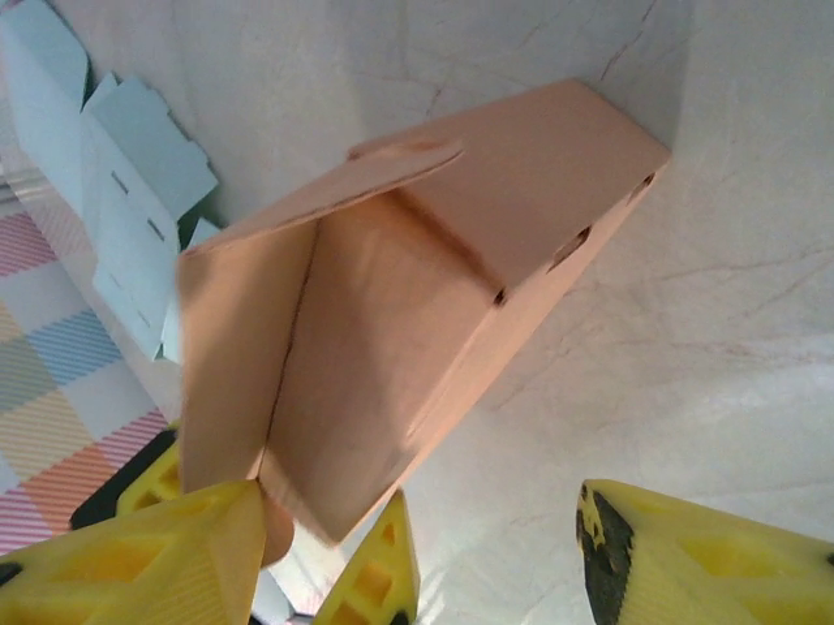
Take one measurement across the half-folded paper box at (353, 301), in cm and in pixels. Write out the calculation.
Actual span ≈ 15.3 cm
Edges: (182, 485), (559, 82)
Apparent span = sqrt((559 - 182)^2 + (485 - 82)^2) = 552 px
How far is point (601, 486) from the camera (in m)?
0.085
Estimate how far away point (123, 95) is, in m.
0.330
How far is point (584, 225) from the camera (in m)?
0.108
